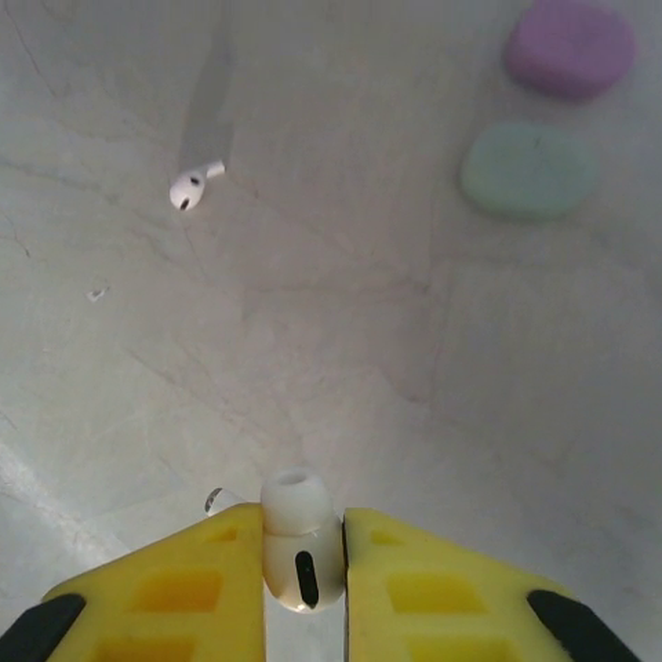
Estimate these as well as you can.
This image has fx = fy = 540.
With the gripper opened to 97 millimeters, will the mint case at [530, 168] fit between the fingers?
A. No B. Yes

B.

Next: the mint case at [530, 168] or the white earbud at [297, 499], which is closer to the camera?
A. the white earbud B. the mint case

A.

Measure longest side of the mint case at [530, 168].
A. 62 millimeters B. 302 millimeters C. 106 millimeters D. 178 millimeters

A.

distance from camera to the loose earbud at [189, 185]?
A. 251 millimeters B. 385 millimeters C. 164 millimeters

A.

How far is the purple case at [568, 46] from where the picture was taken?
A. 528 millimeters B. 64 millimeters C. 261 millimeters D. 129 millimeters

C.

